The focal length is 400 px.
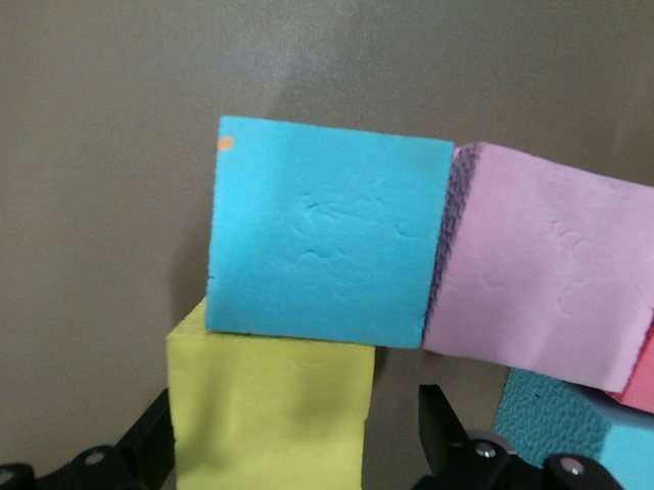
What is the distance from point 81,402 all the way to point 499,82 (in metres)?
0.226

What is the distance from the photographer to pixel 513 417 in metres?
0.167

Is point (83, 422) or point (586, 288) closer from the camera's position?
point (586, 288)

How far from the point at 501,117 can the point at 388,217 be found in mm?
91

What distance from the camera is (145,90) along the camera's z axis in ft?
0.504

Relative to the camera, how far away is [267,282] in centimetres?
10.3

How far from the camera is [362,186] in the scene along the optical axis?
0.328ft

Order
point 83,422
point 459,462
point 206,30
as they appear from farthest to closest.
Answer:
point 83,422 → point 206,30 → point 459,462

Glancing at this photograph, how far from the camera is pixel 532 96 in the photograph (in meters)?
0.158

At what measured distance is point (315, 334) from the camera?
0.348 feet

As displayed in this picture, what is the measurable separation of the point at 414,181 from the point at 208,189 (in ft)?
0.307

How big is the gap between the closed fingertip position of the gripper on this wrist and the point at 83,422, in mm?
104

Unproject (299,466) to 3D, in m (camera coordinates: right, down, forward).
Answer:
(-0.009, 0.064, 0.115)

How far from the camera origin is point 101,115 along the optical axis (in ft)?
0.508

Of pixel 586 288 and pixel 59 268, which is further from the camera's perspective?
pixel 59 268

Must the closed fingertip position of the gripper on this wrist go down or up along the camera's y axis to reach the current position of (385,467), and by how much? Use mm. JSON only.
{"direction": "down", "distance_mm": 45}

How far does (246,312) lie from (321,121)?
0.288 ft

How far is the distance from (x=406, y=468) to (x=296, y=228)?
0.147 metres

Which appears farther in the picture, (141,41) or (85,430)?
(85,430)

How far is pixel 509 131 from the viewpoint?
16.0 centimetres

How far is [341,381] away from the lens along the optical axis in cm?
10.9

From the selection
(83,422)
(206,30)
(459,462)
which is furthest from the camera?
(83,422)

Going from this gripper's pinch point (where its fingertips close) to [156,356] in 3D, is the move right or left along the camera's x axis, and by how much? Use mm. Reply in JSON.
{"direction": "left", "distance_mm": 65}

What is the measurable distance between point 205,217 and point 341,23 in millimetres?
93

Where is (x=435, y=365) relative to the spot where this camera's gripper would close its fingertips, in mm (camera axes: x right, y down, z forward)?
(59, -6, 14)

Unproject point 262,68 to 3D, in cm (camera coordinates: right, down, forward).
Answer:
(-2.6, -6.9, 15.4)

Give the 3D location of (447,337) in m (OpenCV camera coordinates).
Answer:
(0.032, 0.025, 0.107)
